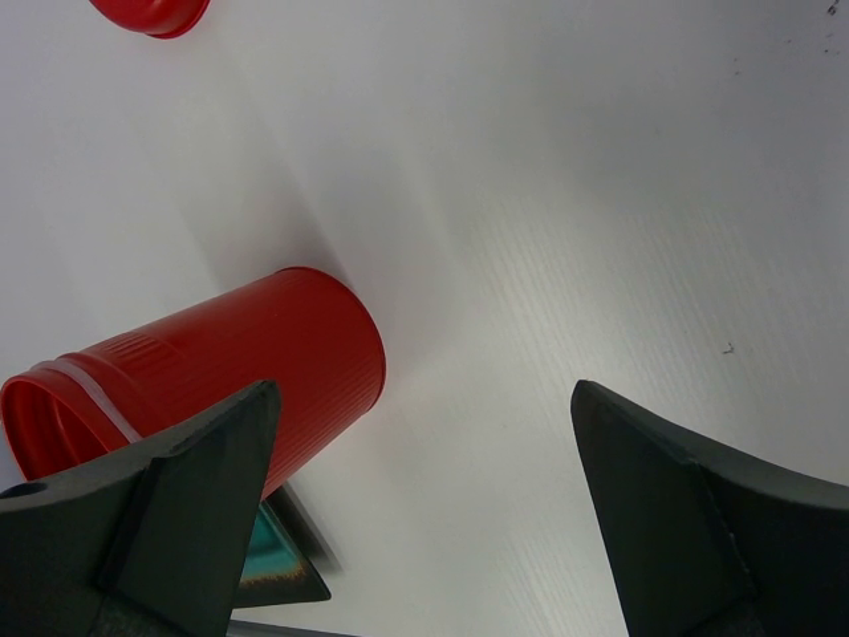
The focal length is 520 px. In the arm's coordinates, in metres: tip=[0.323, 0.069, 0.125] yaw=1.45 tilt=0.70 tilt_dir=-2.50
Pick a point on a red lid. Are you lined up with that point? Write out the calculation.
Red lid: pixel (161, 19)
Spot straight below the gripper: (549, 285)
Gap right in the picture ≈ -0.215 m
Gap up in the picture ≈ 0.123 m
Picture right, in the arm's axes = (cos(yaw), sin(yaw)) = (cos(1.45), sin(1.45)) = (0.121, 0.993)
Picture up, in the arm's axes = (-sin(yaw), cos(yaw)) = (-0.993, 0.121)
Move = gap right × picture right + gap up × picture up = -0.215 × (0.121, 0.993) + 0.123 × (-0.993, 0.121) = (-0.148, -0.199) m
Goal = tip + move = (0.323, 0.069) + (-0.148, -0.199) = (0.175, -0.130) m
Length of the move = √((-0.148)² + (-0.199)²) = 0.248 m
Lined up (within 0.02 m)? 0.248 ≥ 0.02, so no
